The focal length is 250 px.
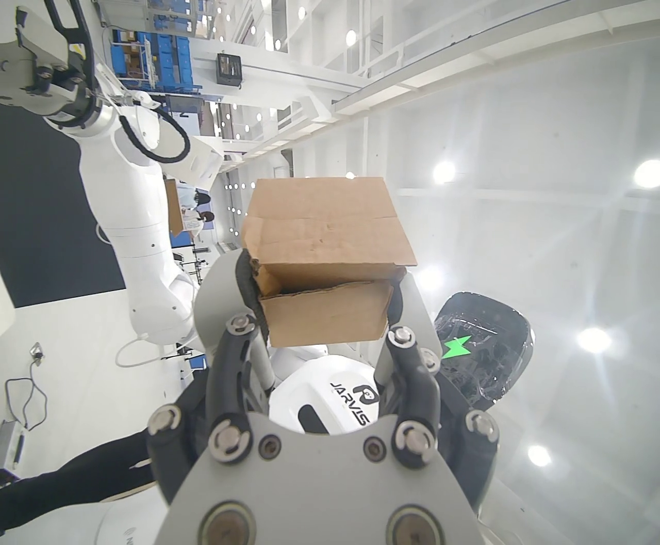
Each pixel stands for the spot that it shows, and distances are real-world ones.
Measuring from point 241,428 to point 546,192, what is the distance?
631.2 cm

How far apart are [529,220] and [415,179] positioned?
2765 millimetres

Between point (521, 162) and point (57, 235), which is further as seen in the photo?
point (521, 162)

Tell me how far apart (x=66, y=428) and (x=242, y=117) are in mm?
9154

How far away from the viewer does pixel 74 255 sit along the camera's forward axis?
89.9 centimetres

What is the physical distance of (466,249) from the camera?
581.9 centimetres

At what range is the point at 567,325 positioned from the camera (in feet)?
15.33

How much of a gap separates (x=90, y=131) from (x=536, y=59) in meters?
6.50

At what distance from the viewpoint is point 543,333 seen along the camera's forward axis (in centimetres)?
505.8

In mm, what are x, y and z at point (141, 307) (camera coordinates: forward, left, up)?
(400, 301, -52)

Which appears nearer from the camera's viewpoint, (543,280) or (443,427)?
(443,427)

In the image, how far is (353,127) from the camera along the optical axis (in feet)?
23.49

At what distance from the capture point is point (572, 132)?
3856mm

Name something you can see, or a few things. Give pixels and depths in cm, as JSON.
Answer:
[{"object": "carton", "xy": [327, 258], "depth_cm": 10.8}]

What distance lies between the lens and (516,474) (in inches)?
217.20

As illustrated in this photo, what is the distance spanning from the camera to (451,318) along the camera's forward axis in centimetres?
45.0

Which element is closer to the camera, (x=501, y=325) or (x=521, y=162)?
(x=501, y=325)

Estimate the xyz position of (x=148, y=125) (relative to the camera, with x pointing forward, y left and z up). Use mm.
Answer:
(328, 242, 209)
